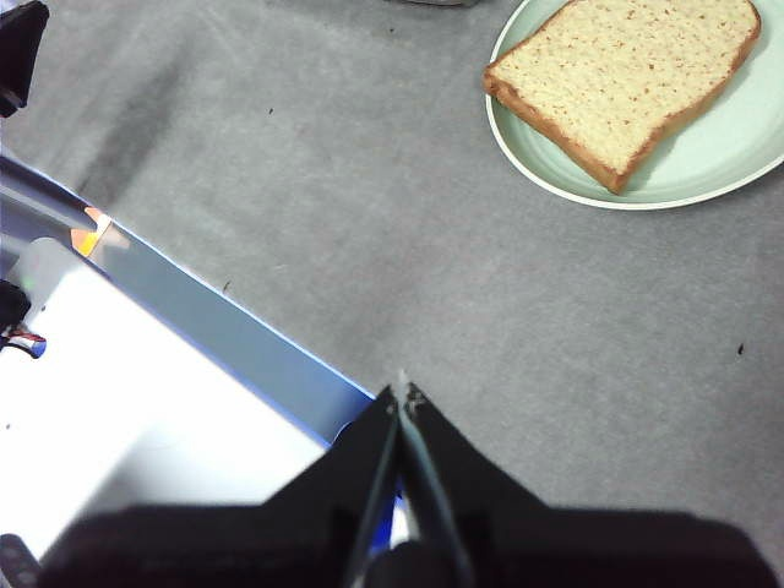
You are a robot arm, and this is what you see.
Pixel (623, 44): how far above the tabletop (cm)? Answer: Around 2.3 centimetres
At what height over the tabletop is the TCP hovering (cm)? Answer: Around 20.4 centimetres
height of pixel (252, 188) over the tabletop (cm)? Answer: Around 0.0 centimetres
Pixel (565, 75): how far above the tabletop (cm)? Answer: Around 2.8 centimetres
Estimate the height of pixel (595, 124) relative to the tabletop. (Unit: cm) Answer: Around 2.5 centimetres
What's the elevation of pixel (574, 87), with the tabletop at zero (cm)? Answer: Around 2.7 centimetres
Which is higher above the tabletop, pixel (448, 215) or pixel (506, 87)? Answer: Pixel (506, 87)
